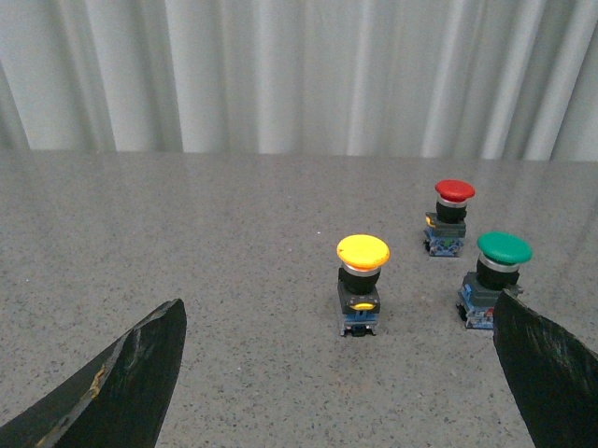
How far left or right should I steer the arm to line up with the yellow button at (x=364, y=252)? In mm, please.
38 to the right
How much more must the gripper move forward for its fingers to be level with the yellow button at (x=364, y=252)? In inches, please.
5.8
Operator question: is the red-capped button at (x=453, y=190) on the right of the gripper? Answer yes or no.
Yes.
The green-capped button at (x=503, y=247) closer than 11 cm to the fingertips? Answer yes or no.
No.
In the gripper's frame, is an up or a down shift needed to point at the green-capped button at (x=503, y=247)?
down
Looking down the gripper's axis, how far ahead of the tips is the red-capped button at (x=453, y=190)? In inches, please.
10.0
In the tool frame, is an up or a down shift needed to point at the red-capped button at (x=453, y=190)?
down
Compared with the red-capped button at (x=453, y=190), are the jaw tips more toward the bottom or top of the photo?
Bottom.
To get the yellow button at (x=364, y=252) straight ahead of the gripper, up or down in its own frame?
down
